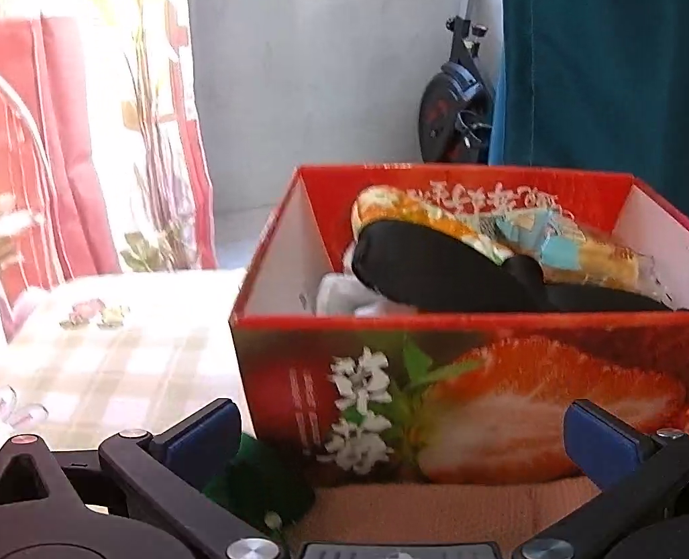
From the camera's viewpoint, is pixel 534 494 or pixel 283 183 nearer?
pixel 534 494

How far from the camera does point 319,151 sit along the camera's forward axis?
2.030 metres

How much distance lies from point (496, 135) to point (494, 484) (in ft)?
1.247

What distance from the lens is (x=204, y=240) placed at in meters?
1.014

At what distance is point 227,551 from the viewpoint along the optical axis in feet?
0.200

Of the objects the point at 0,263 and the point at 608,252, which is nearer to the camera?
the point at 608,252

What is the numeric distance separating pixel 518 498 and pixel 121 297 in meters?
0.430

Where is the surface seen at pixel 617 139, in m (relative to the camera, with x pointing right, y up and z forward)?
(0.285, 0.151, 0.460)

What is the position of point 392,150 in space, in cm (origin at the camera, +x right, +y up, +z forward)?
(19.6, 55.0, 208.6)

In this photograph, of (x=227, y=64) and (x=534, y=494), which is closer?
(x=534, y=494)

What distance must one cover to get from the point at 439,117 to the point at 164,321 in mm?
1516

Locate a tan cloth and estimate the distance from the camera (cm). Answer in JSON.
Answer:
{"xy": [444, 510], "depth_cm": 23.4}

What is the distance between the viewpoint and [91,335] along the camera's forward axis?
434mm

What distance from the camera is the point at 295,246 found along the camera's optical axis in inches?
13.88

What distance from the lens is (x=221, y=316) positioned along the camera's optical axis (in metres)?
0.461

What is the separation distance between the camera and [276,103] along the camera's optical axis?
189.5 centimetres

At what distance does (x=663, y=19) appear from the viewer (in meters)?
0.375
